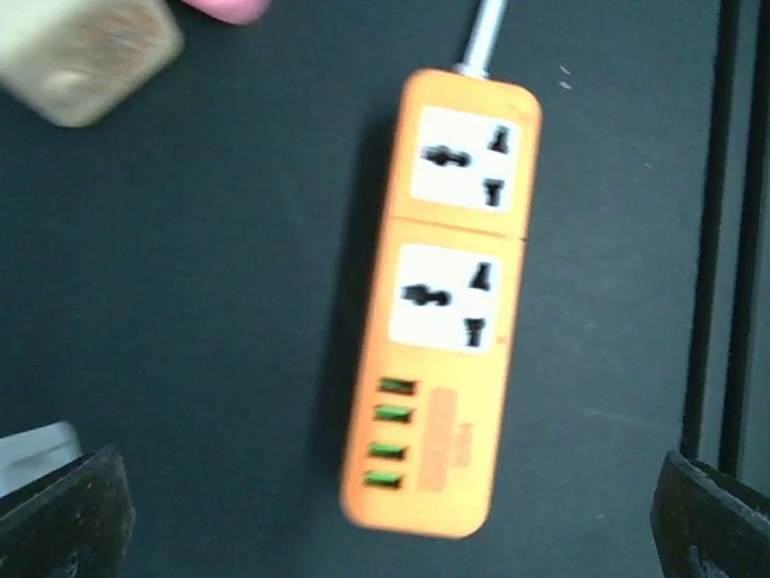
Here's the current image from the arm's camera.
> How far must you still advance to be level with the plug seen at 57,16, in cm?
11.7 cm.
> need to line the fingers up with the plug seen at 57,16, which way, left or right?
Left.
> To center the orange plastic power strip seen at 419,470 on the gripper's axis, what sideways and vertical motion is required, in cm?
0.8 cm right, 6.5 cm down.
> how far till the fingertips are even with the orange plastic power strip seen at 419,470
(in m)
0.074 m.
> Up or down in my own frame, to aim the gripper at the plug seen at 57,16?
Up.
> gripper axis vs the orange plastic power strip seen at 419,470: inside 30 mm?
No.
